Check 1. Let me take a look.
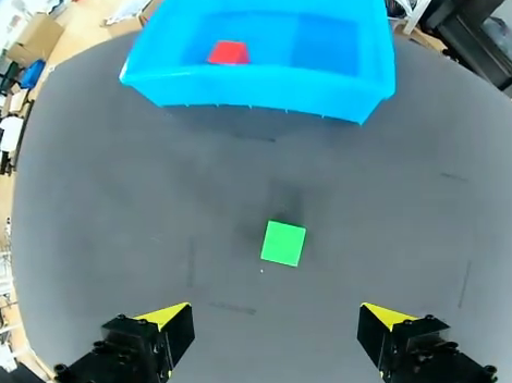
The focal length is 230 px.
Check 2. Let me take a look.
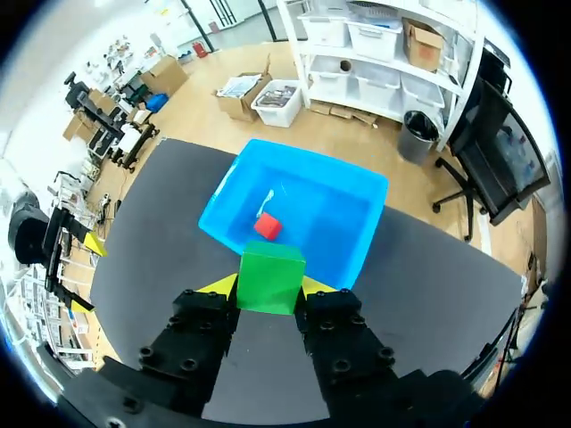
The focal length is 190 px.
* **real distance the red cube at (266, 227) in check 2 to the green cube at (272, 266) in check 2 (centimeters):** 18.1
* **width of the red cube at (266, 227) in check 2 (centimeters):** 3.8
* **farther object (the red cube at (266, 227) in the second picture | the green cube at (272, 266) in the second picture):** red cube
